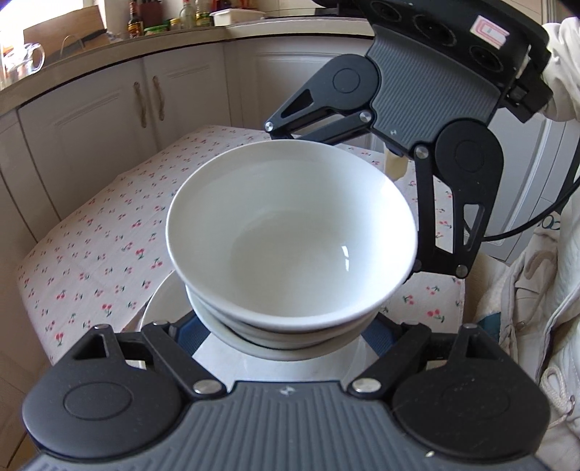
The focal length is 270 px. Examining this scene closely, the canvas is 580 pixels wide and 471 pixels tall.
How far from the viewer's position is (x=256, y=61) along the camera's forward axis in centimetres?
80.0

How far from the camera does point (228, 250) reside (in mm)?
144

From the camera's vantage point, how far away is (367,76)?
0.450 ft

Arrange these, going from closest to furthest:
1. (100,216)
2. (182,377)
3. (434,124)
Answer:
(182,377) → (434,124) → (100,216)

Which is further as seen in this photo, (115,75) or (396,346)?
(115,75)

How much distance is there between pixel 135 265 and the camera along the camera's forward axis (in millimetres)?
287

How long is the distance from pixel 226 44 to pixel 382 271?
1.040 m

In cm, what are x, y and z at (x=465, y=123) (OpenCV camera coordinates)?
(9.7, -6.6, 11.3)

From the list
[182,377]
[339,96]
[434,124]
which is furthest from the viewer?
[339,96]

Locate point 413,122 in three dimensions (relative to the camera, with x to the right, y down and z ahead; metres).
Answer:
(0.071, -0.068, 0.130)

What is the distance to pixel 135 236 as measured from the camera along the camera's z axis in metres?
0.324

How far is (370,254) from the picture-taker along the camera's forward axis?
134 millimetres

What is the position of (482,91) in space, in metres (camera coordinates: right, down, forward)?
(0.106, -0.083, 0.101)

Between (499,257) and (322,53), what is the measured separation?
100.2 centimetres

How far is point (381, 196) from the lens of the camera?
130mm

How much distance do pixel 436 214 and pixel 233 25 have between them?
2.867ft

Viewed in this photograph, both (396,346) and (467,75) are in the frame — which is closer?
(396,346)

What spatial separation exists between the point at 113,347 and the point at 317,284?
0.335 feet

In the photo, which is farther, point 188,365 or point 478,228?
point 478,228

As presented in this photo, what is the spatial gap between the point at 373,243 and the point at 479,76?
11.6 cm

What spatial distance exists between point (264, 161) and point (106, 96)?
665 millimetres

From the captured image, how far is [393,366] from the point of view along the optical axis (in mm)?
68

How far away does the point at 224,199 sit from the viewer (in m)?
0.141
